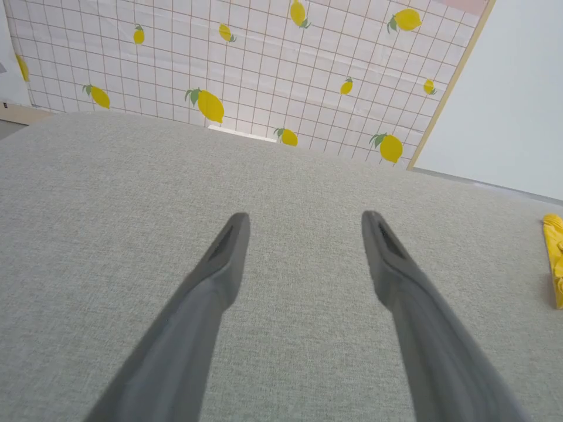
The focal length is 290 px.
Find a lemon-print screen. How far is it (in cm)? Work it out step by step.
Pixel: (248, 64)
Opposite edges: (29, 84), (448, 84)
Apparent span = 448 − 29 = 419 px
Real span ≈ 125.5 cm
Depth = focal length × real span / apparent span = 290 × 125.5 / 419 = 86.9 cm
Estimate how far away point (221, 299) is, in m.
0.082
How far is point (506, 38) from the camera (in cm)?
88.9
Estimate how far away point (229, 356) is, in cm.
16.3
